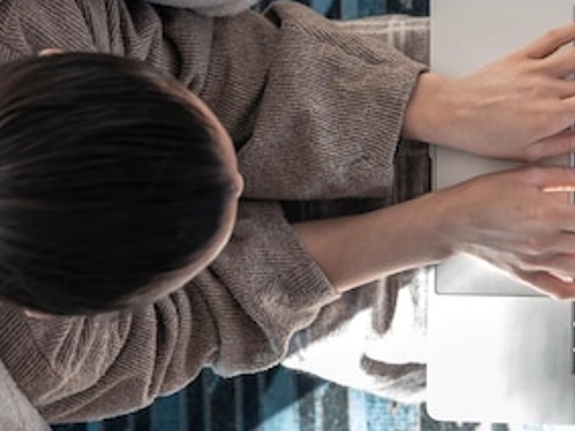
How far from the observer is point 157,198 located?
713mm

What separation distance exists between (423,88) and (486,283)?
6.7 inches

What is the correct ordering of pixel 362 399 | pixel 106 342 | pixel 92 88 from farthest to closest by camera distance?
pixel 362 399
pixel 106 342
pixel 92 88

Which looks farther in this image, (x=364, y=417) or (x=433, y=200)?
(x=364, y=417)

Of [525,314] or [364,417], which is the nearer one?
[525,314]

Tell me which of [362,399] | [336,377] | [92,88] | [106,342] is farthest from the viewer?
[362,399]

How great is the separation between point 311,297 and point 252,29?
0.72ft

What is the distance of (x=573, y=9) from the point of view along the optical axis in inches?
40.9

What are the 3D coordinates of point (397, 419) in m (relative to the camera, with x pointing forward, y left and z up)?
(1.48, -0.12, -0.23)

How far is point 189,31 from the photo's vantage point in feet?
3.20

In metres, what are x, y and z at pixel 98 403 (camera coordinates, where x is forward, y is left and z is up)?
(0.99, 0.15, -0.15)

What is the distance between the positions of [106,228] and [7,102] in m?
0.09

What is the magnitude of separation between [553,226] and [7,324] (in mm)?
418

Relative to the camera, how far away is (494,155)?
3.32ft

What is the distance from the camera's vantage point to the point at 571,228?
0.99 metres

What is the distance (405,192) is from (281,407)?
473 millimetres

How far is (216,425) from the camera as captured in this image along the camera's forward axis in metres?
1.50

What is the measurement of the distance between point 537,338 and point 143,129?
0.48m

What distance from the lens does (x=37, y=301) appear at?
727mm

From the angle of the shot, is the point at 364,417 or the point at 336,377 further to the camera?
the point at 364,417

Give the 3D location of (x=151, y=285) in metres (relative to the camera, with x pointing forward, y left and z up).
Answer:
(0.75, 0.08, -0.04)

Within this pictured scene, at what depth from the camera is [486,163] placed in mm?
1036

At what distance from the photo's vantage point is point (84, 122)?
2.27 ft
